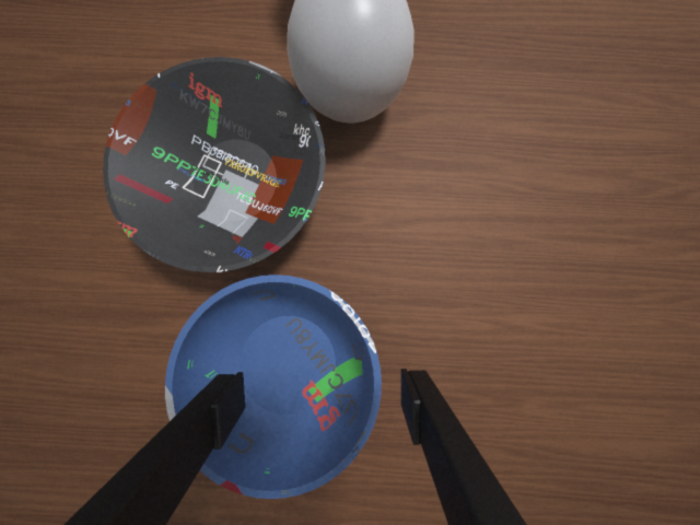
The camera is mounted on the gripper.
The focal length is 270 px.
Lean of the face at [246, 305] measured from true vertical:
42°
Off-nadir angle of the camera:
5°
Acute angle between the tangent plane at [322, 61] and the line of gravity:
39°
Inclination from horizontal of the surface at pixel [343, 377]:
36°
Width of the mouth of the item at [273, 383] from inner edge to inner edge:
10 centimetres
